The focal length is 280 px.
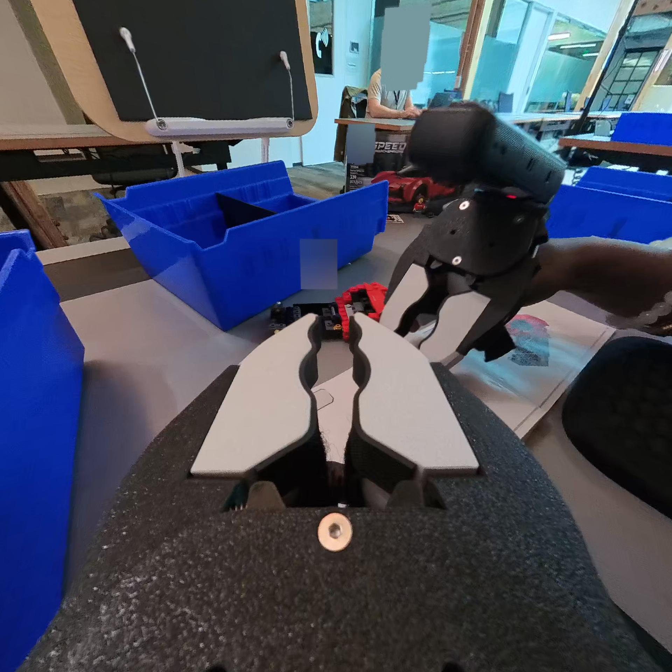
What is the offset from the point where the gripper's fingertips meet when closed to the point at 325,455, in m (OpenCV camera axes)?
(-0.007, 0.089, 0.045)

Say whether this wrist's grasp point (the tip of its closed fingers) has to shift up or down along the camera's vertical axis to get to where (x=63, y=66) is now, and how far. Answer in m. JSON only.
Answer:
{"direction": "up", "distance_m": 0.288}

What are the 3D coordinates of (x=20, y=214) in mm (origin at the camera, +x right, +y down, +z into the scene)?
(-1508, -581, 1346)

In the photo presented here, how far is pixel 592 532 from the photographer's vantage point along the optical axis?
160 mm

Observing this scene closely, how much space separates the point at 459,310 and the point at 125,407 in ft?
0.853

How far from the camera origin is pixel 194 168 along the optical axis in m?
2.782

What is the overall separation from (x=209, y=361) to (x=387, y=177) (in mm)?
536

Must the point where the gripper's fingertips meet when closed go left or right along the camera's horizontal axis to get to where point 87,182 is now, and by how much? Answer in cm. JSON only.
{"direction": "left", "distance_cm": 300.4}

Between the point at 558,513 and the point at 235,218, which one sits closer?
the point at 558,513

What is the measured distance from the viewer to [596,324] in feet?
1.030

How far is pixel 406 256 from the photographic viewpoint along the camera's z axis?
0.758ft

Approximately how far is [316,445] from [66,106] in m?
5.550

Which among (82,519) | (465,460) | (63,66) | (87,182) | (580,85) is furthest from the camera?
(580,85)

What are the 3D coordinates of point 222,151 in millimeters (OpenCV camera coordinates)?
(-593, -969, 1477)

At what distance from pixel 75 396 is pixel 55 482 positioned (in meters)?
0.076

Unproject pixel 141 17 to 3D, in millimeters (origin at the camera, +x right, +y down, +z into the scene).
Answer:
(-228, -373, 331)

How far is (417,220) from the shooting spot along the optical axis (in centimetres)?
59.3

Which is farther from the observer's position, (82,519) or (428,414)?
(82,519)

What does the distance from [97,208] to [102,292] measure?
353.2cm

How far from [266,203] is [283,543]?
0.510m

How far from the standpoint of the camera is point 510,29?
430.3cm

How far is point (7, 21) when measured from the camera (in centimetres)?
297.1

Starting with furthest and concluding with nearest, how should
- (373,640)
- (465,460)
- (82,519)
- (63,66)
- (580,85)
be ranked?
(580,85)
(63,66)
(82,519)
(465,460)
(373,640)

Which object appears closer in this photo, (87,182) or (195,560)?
(195,560)

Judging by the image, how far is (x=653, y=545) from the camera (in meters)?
0.156

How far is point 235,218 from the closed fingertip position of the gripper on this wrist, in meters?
0.347

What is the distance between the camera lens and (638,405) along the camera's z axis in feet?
0.680
